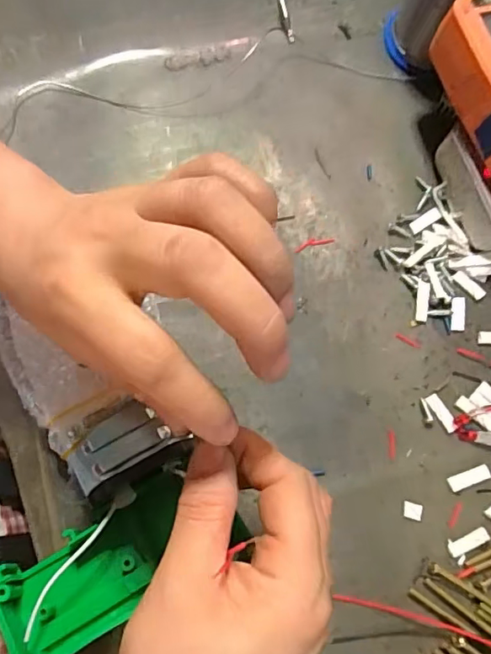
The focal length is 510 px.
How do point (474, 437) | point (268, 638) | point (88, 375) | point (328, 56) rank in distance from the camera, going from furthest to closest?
point (328, 56) → point (474, 437) → point (88, 375) → point (268, 638)

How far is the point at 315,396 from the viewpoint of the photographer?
11.39 inches

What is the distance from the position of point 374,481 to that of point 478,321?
0.114 metres

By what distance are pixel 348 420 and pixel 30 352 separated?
0.174 metres

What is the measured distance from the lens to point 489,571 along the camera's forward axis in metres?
0.269

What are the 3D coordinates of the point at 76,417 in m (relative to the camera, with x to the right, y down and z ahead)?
(-0.084, 0.046, 0.244)

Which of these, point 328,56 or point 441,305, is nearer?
point 441,305

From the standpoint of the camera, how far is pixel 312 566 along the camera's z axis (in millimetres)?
166

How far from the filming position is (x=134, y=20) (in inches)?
14.09

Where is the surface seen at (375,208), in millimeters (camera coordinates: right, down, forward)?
(77, -71, 332)

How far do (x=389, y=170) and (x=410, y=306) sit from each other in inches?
3.64

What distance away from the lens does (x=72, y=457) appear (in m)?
0.238

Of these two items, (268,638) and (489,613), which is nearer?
(268,638)

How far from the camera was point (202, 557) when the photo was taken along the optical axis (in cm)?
16.4

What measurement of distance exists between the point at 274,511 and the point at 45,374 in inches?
5.51

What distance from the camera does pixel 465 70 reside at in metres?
0.301

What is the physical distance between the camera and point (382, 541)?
26.9 cm

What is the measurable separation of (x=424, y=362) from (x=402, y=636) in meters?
0.143

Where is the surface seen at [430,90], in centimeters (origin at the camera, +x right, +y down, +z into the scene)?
(11.8, -15.3, 36.5)

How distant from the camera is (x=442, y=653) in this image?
0.827ft

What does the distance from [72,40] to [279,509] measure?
335 millimetres

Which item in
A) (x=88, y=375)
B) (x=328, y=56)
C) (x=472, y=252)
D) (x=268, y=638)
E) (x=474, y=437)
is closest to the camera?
(x=268, y=638)

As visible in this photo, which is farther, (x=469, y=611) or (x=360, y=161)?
(x=360, y=161)
